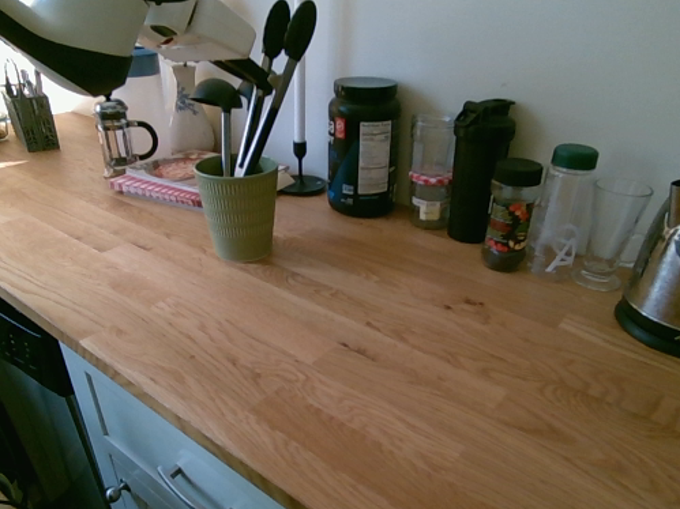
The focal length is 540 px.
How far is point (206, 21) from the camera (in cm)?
61.4
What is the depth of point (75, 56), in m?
0.506
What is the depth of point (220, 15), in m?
0.619
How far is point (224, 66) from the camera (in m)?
0.742
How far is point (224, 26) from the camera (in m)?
0.624
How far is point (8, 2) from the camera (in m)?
0.444
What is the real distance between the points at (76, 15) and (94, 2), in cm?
2.1
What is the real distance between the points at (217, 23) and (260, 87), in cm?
16.6
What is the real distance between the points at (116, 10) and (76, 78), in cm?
7.6
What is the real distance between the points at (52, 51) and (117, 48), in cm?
6.2
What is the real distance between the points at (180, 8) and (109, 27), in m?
0.112
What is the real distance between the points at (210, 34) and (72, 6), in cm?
16.0
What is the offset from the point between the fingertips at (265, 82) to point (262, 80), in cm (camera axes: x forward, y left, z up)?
-1.3, 0.2, -0.3
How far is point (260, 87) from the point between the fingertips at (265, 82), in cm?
1.5
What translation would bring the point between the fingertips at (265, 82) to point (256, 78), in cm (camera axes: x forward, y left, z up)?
-2.2, 0.9, -0.3
